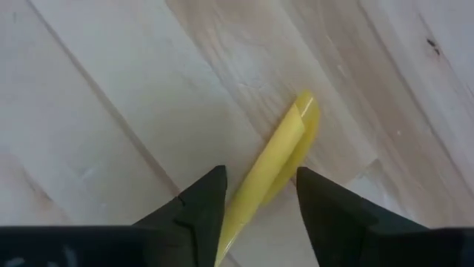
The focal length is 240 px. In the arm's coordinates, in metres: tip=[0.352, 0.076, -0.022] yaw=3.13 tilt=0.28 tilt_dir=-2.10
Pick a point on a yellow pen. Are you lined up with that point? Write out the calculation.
Yellow pen: pixel (278, 159)
Going straight down, the gripper lands at: (261, 176)
Gap right in the picture ≈ 0.004 m
Gap up in the picture ≈ 0.009 m
Picture right, in the arm's axes = (cos(yaw), sin(yaw)) = (cos(3.13), sin(3.13)) = (-1.000, 0.012)
Picture up, in the arm's axes = (-sin(yaw), cos(yaw)) = (-0.012, -1.000)
Move = gap right × picture right + gap up × picture up = 0.004 × (-1.000, 0.012) + 0.009 × (-0.012, -1.000) = (-0.004, -0.009) m
Target = tip + move = (0.352, 0.076) + (-0.004, -0.009) = (0.348, 0.067) m
Distance to move = √((-0.004)² + (-0.009)²) = 0.010 m
Lined up (within 0.02 m)? 0.010 < 0.02, so yes
